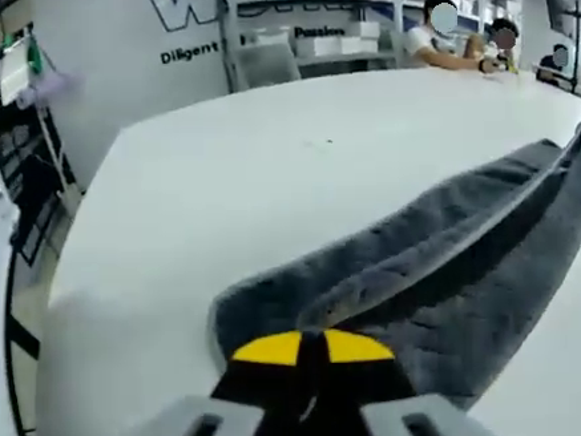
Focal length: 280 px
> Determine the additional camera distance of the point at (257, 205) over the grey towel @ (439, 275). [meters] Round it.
0.14 m.
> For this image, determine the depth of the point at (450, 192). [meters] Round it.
0.30 m.
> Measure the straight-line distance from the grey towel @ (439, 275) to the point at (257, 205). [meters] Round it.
0.23 m.
